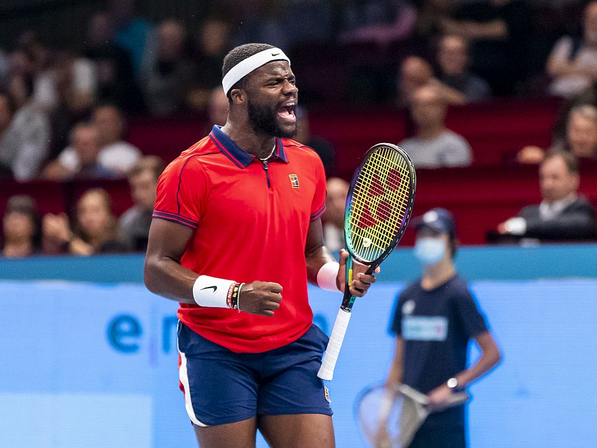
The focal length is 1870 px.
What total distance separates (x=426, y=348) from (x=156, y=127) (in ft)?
26.0

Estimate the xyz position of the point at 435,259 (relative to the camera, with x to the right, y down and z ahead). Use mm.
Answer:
(656, 171, 8939)

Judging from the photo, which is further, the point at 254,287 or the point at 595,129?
the point at 595,129

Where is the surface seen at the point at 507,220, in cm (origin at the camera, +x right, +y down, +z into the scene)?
(124, -2, 1112)

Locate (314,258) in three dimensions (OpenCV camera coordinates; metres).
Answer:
(0.06, 0.12, 6.53)

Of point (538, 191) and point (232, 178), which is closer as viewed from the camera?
point (232, 178)

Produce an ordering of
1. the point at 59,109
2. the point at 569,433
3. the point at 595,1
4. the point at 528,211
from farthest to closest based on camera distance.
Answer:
the point at 59,109
the point at 595,1
the point at 528,211
the point at 569,433

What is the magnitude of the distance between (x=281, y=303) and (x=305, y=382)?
0.87ft

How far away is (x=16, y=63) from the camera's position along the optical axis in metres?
19.4

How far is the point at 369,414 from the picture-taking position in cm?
873

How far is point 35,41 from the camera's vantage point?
65.2ft

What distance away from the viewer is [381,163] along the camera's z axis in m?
6.44

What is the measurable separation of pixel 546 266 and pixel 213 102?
15.9 ft

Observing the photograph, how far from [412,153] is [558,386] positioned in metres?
4.70

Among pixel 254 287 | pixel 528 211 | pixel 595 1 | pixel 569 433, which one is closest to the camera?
pixel 254 287

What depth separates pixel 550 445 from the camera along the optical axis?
830 cm

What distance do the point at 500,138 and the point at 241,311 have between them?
321 inches

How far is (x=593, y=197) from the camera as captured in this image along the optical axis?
10.9 meters

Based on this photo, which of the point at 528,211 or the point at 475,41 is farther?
the point at 475,41

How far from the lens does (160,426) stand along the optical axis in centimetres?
946

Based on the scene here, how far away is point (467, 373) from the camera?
27.9 feet

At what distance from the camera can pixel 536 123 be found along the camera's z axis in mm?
13300

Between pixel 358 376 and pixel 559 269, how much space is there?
110cm
